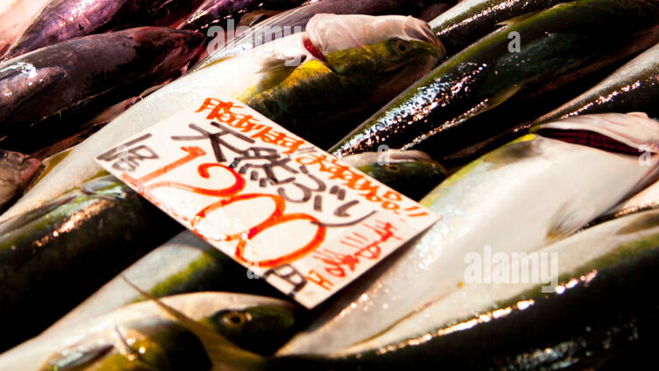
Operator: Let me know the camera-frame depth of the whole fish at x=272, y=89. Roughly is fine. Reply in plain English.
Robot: It's about 95 cm away.
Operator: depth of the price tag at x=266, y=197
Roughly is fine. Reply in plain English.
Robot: Close to 84 cm.
